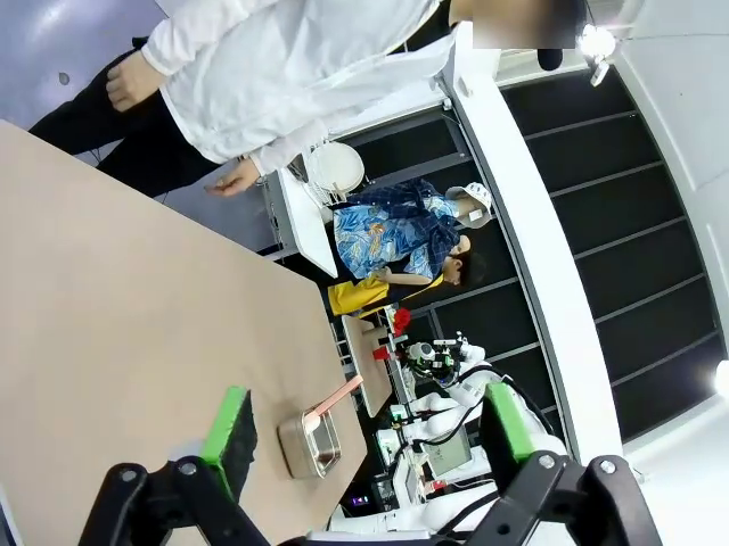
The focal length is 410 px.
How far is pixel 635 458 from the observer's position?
3628mm

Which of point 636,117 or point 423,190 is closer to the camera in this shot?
point 423,190

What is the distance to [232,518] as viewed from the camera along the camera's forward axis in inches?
3.00

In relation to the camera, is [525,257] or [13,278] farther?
[525,257]

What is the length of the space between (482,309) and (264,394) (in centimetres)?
427.2

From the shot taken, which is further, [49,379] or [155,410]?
[155,410]

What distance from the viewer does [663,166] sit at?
4003mm

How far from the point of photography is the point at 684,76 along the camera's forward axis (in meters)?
3.227

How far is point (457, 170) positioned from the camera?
492.7 cm

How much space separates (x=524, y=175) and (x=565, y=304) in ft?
4.979

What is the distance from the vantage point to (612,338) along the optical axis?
158.77 inches

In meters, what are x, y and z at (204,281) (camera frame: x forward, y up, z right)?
(0.616, -0.004, -0.248)

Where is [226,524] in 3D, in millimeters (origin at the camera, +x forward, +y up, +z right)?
(74, -52, -29)

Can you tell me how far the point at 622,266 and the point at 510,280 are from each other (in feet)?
4.401

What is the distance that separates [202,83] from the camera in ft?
2.356

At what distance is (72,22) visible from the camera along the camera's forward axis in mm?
1435

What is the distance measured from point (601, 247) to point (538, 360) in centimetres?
150.0
